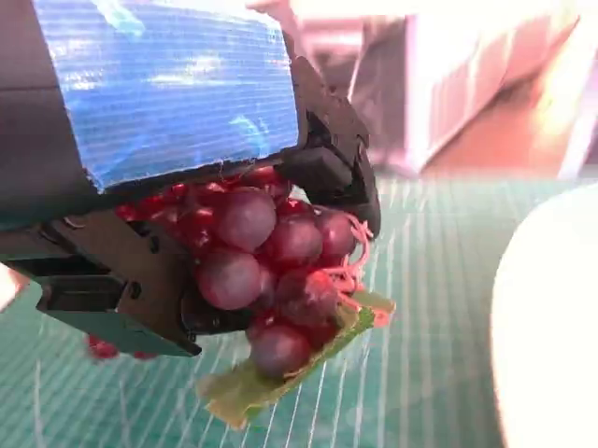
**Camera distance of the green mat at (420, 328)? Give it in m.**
0.190 m

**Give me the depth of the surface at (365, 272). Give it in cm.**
23.1 cm

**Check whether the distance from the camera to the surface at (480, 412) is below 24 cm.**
Yes

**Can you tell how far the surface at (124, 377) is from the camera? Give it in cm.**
19.0 cm

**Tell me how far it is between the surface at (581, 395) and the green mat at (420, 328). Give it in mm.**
69 mm

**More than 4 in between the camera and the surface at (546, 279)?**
Yes

